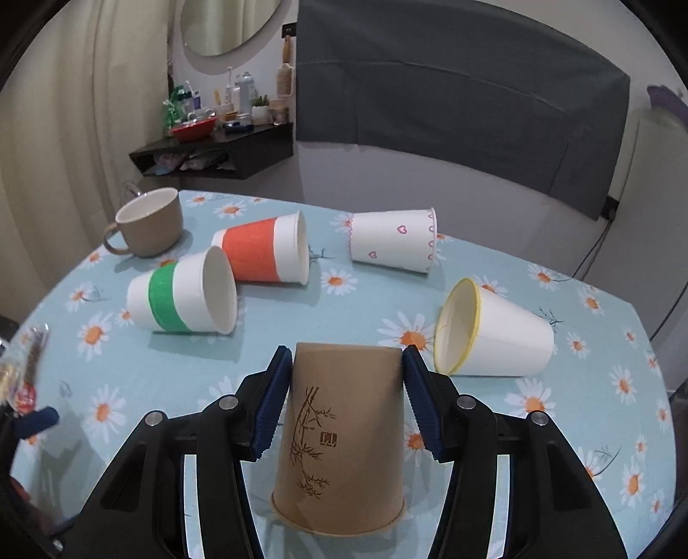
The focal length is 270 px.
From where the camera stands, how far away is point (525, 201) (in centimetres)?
71.5

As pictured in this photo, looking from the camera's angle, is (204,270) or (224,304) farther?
(224,304)

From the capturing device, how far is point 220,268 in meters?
0.217

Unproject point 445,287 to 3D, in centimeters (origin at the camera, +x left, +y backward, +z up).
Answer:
(-11.7, -28.6, -0.2)

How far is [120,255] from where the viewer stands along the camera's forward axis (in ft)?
0.916

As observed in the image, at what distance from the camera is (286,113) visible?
80.5 centimetres

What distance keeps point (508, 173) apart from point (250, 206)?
0.783m

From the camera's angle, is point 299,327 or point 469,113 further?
point 469,113

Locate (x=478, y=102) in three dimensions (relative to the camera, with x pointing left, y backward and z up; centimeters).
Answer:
(-41.3, -58.7, 56.0)

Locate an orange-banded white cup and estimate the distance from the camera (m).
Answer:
(266, 252), 0.232 m

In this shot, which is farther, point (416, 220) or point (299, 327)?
point (416, 220)

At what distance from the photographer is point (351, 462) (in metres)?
0.086

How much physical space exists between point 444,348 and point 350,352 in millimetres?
143

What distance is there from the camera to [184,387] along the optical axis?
6.89 inches

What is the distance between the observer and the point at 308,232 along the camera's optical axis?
357mm

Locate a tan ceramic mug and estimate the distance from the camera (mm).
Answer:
(148, 224), 261 mm

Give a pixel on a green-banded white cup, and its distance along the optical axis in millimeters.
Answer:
(185, 297), 174 millimeters

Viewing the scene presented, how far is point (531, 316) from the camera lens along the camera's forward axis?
0.175m

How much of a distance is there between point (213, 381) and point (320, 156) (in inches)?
35.71

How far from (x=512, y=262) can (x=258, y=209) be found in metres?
0.411
